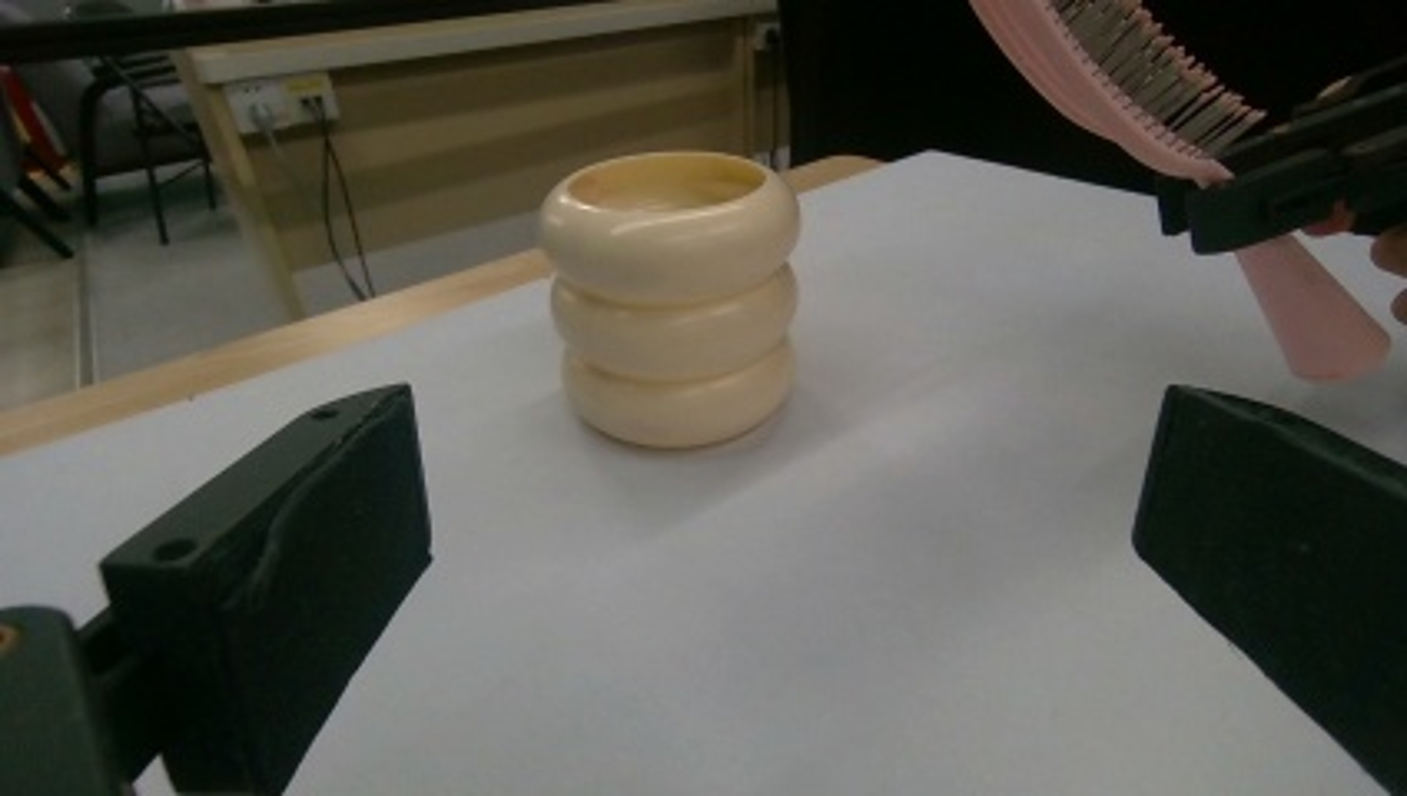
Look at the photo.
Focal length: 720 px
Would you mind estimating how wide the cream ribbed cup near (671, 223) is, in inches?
3.8 in or so.
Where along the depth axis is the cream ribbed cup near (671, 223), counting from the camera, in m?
Depth: 0.248 m.
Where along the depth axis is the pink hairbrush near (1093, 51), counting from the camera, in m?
Estimated at 0.236 m.
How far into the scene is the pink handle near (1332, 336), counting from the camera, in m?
Approximately 0.259 m.
